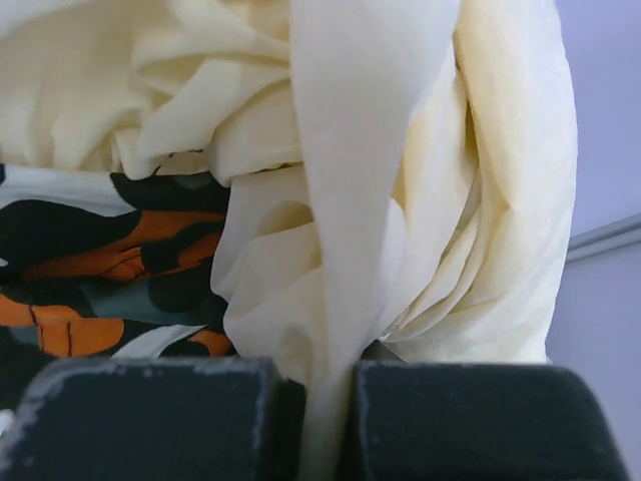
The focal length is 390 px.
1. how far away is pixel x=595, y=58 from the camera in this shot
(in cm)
It's 29.0 cm away.
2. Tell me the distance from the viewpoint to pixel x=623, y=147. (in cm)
Somewhere near 38.1 cm.
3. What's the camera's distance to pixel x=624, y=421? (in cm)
About 47.6 cm from the camera.
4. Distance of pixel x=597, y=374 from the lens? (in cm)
The camera is 51.6 cm from pixel x=597, y=374.
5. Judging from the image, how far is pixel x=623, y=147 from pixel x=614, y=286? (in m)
roughly 0.230 m
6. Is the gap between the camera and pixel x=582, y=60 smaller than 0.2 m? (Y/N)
N.
